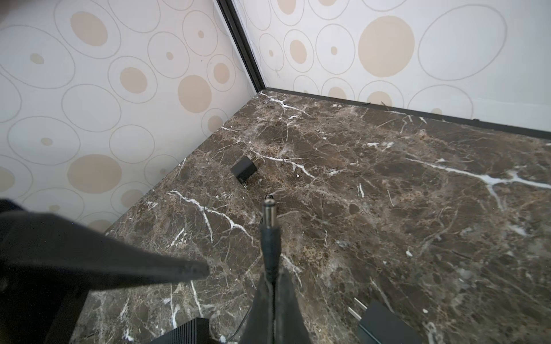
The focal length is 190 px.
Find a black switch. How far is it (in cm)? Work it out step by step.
Pixel: (244, 168)
Endpoints: (235, 176), (252, 161)
Size in the image = √((252 - 235)² + (176 - 161)²) = 23 px
Actual size ≈ 4.7 cm
Distance = focal length × actual size / size in the image = 190 × 4.7 / 23 = 38.8 cm
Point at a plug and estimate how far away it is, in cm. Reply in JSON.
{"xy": [381, 328], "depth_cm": 19.2}
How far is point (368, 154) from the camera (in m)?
0.355
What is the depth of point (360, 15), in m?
0.369
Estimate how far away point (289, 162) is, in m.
0.415
